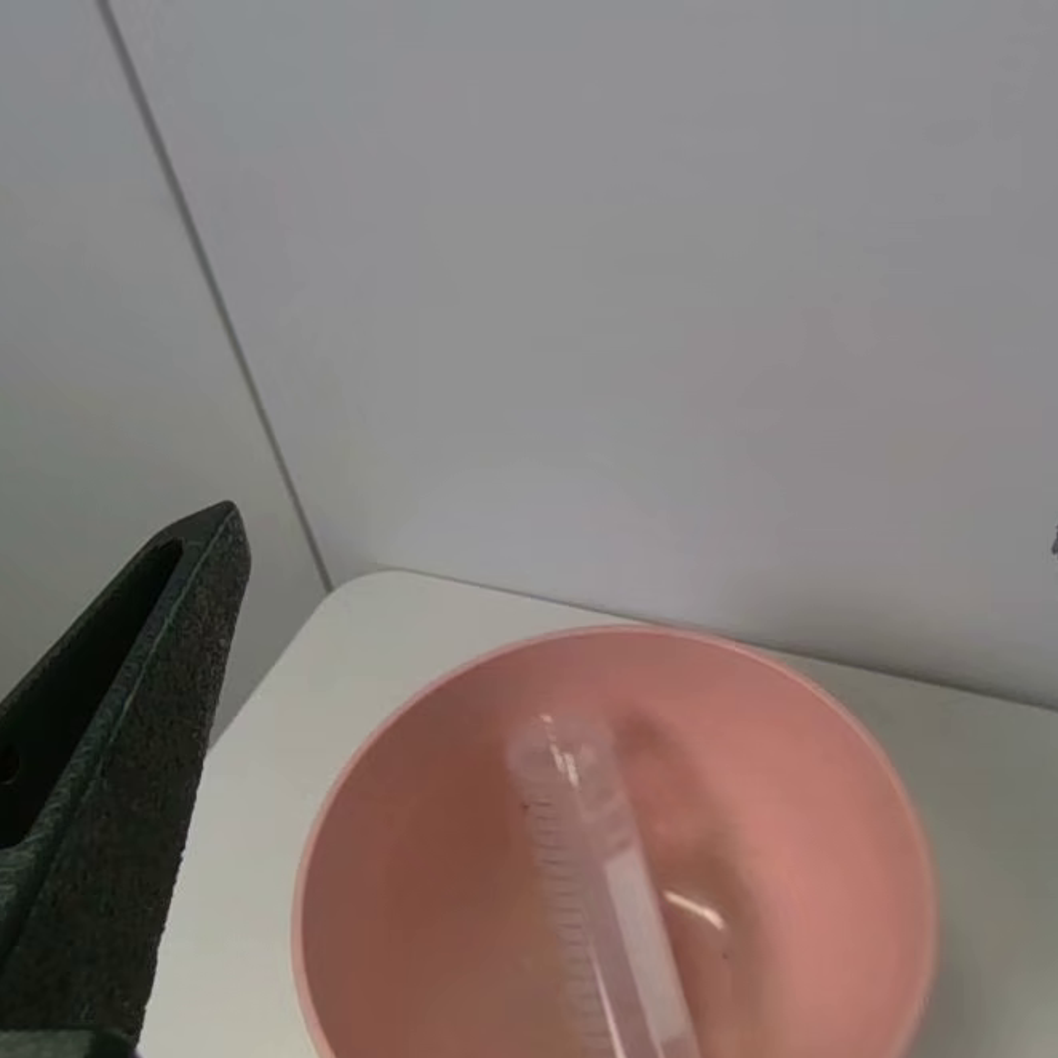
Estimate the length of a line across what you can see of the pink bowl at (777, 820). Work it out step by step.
Real span: about 15.0 cm
Edges: (299, 873), (932, 869)
Span in the image = sqrt((932 - 299)^2 + (873 - 869)^2) = 633 px
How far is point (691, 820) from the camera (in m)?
0.31
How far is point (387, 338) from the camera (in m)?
0.34
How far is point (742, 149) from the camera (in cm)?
25.4
